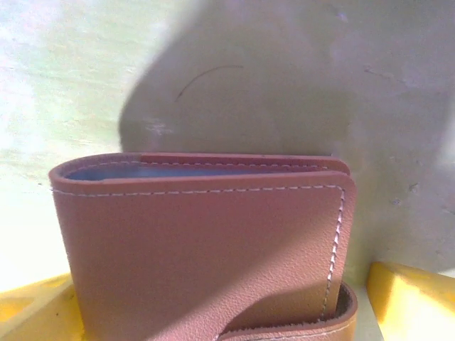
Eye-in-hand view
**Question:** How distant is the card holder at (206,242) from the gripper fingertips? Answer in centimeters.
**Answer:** Roughly 3.5 centimeters.

